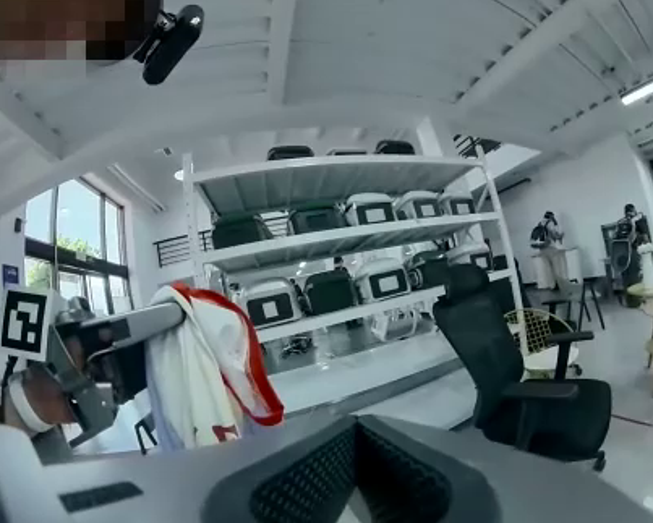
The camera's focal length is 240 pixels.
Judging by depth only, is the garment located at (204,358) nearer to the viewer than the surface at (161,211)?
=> yep
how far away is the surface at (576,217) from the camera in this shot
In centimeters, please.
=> 275.2 cm
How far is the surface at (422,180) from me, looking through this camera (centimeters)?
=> 169.1 cm
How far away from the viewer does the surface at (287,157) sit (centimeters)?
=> 147.1 cm
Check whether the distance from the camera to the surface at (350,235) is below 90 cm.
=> nope
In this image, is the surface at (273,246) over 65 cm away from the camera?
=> yep
